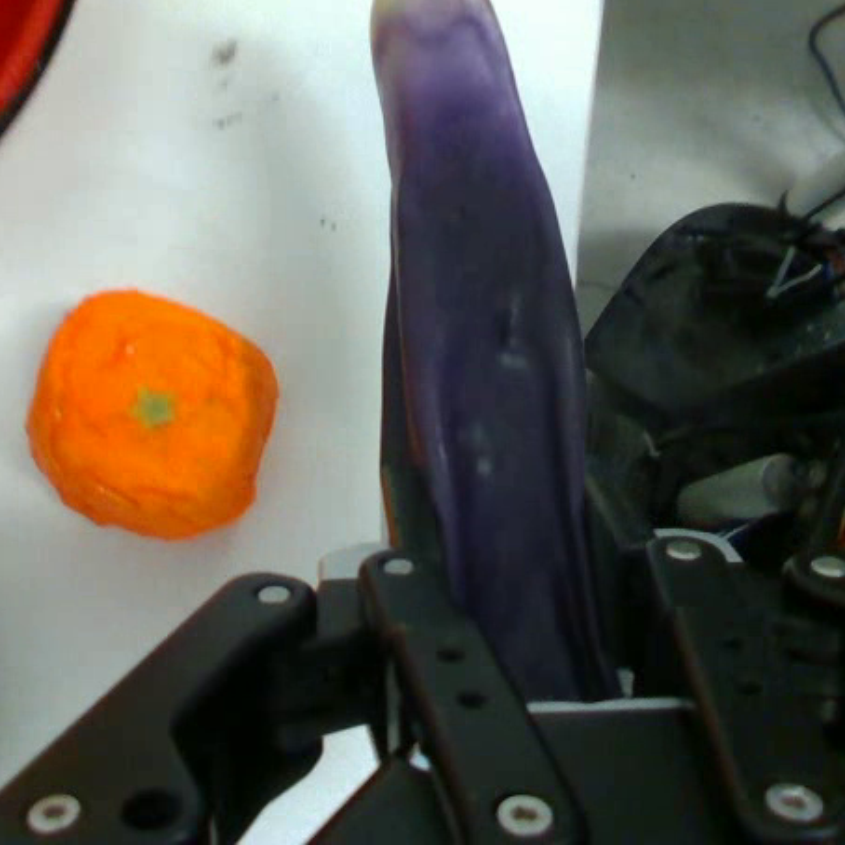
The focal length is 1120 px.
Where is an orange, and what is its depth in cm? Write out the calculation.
Location: (151, 438)
Opposite edges: (36, 386), (267, 445)
Size in pixels = √((267 - 36)² + (445 - 386)²) = 238 px
True size ≈ 5.6 cm
Distance = focal length × true size / size in pixels = 1120 × 5.6 / 238 = 26.4 cm
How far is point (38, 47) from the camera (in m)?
0.278
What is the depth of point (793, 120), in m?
1.375
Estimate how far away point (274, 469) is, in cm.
30.6
